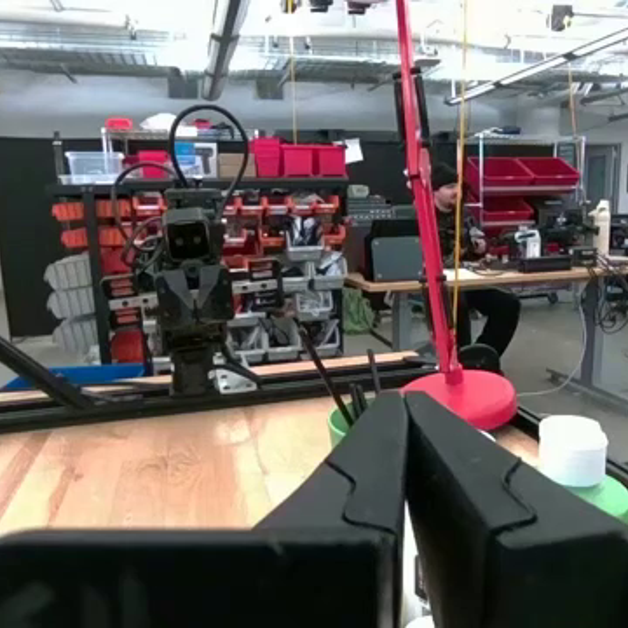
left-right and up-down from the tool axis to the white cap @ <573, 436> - Right by 84 mm, down by 73 mm.
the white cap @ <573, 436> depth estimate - 232 mm.
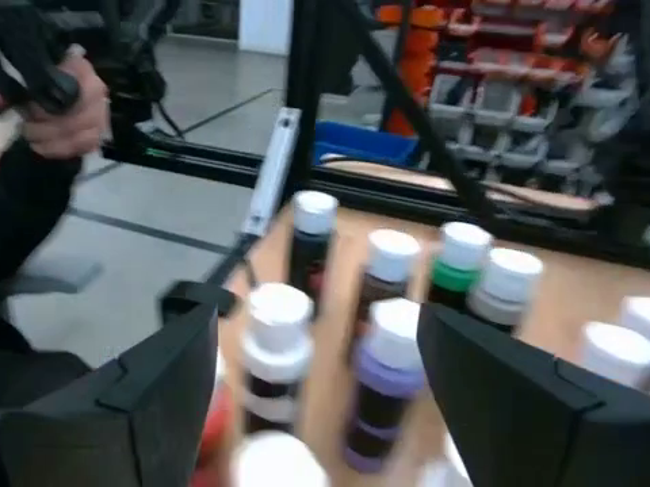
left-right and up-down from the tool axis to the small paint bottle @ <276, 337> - Left by 9 mm, down by 54 mm.
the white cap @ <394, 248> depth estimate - 257 mm.
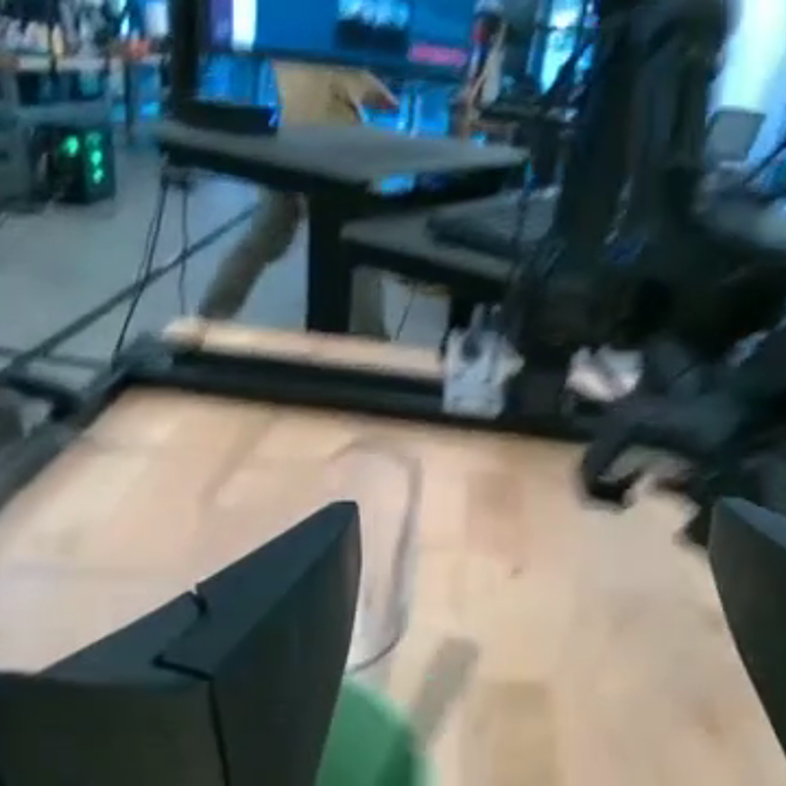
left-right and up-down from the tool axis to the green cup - Left by 37 mm, down by 113 mm.
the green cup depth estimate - 206 mm.
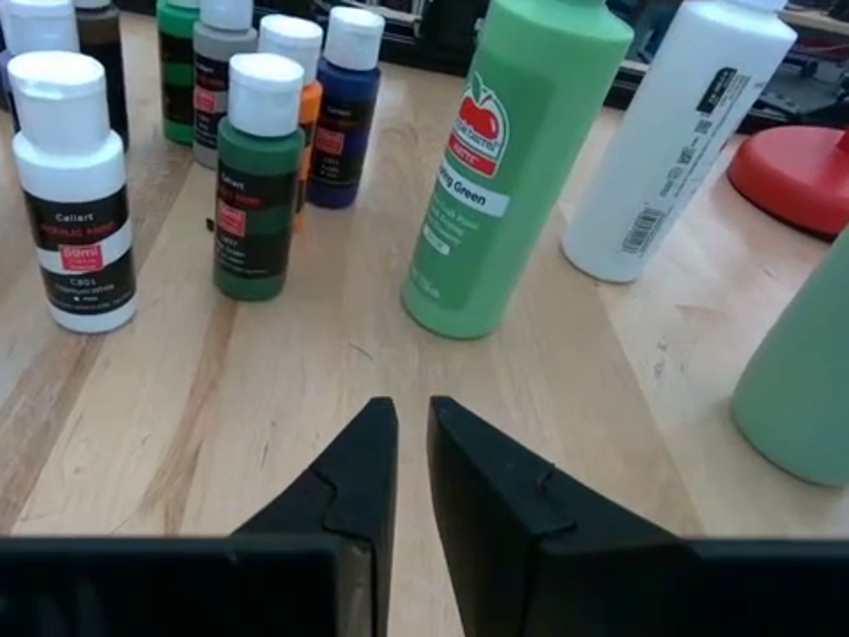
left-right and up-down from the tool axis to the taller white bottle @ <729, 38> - Right by 146 mm, up by 83 mm.
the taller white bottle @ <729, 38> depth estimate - 238 mm.
